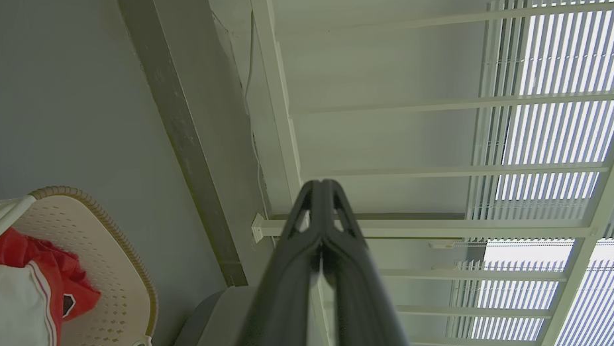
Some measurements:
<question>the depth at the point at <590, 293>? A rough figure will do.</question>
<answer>109 centimeters</answer>
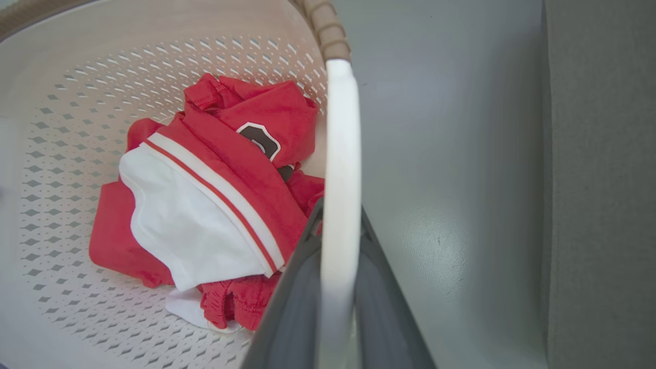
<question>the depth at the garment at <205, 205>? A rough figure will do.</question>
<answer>17 centimeters</answer>
